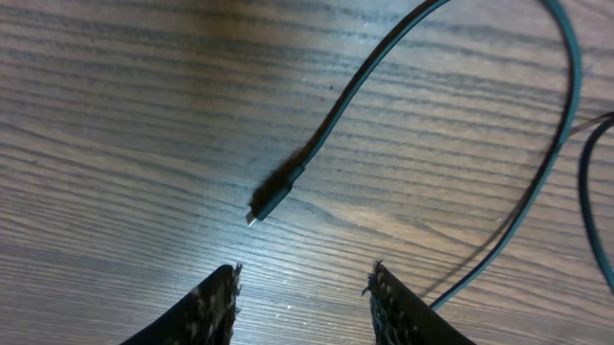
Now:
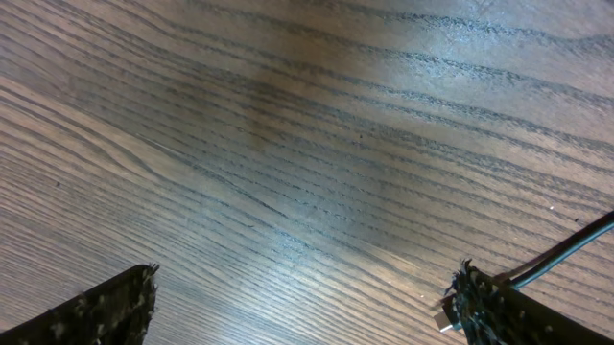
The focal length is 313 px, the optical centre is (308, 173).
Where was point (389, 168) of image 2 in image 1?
[138, 71]
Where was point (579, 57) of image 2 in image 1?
out of view
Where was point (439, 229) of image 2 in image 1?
[215, 125]
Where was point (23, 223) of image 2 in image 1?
out of view
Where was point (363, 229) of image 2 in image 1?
[145, 141]
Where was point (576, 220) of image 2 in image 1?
[333, 89]
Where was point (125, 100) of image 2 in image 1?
out of view
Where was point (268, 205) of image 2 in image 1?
[42, 136]
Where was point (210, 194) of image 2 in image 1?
out of view
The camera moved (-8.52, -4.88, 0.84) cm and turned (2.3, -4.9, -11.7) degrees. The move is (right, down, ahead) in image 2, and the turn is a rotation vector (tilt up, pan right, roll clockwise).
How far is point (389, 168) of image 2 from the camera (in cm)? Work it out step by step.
Same point in image 1: (138, 71)
Lens distortion: small
Corrected for the turn = (138, 71) rotated by (-2.3, 4.9, 11.7) degrees = (194, 60)
Shift in x = 194 - 389 = -195 px
Pixels from centre = 194 - 308 = -114 px
Depth = (focal length · move right - pixels from centre · move ahead) / shift = (313 · (-8.52) - (-114) · 0.84) / (-195) = (-2666.76 - (-95.76)) / (-195) = -2571 / (-195) = 13.2 cm
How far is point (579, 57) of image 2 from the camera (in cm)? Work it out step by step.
Same point in image 1: out of view, so can't triangulate
Estimated depth ≈ 10.8 cm
